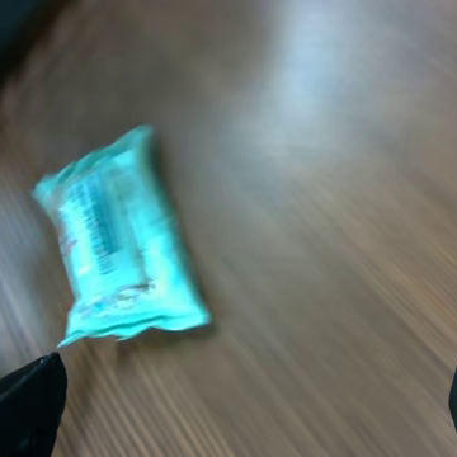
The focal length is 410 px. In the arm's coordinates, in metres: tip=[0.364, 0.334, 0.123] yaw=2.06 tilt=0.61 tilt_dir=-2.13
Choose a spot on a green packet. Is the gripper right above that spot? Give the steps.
Green packet: pixel (102, 201)
Going straight down, the gripper lands at: (341, 313)
Gap right in the image ~ -0.138 m
Gap up in the image ~ 0.063 m
Image right, in the arm's axes = (cos(yaw), sin(yaw)) = (cos(2.06), sin(2.06)) = (-0.470, 0.883)
Image up, in the arm's axes = (-sin(yaw), cos(yaw)) = (-0.883, -0.470)
Move = gap right * image right + gap up * image up = -0.138 * (-0.470, 0.883) + 0.063 * (-0.883, -0.470) = (0.009, -0.151) m
Goal = tip + move = (0.364, 0.334) + (0.009, -0.151) = (0.373, 0.183) m
Length of the move = sqrt(0.009**2 + (-0.151)**2) = 0.151 m
Lined up (within 0.02 m)? 0.151 >= 0.02, so no
